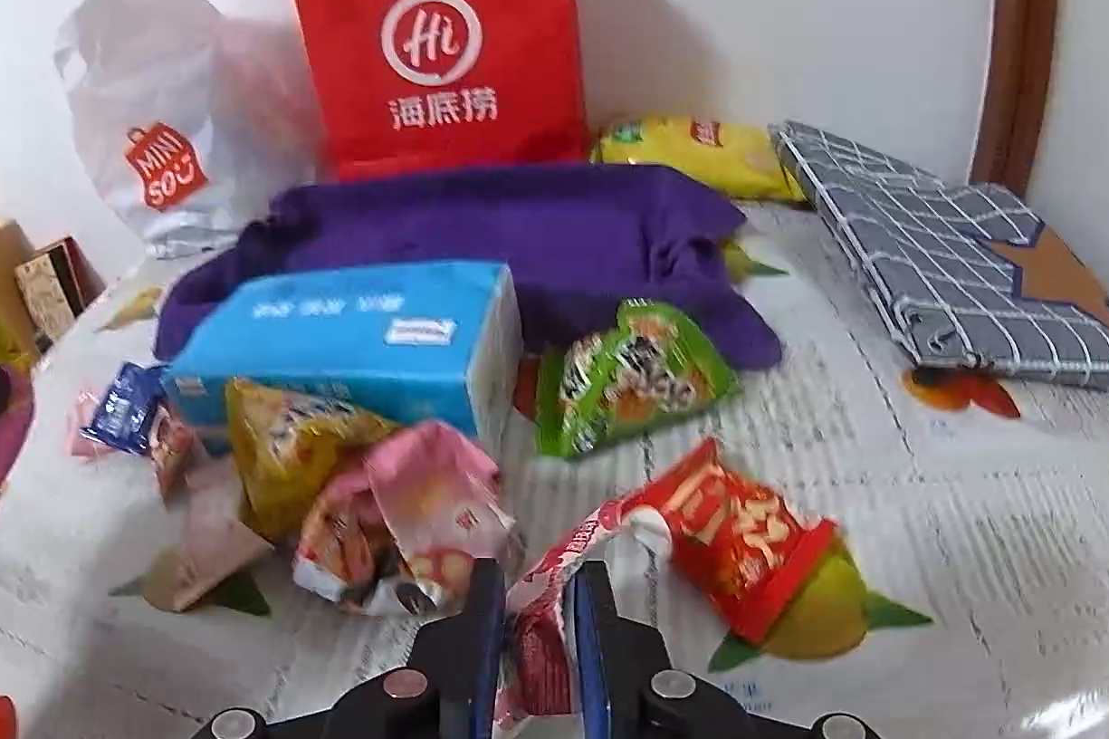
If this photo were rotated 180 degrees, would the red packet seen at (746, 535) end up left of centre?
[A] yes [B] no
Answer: [A] yes
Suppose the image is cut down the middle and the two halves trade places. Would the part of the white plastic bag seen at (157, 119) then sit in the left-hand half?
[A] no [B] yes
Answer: [A] no
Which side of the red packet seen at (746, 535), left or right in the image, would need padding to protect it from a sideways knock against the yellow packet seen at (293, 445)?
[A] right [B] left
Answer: [B] left
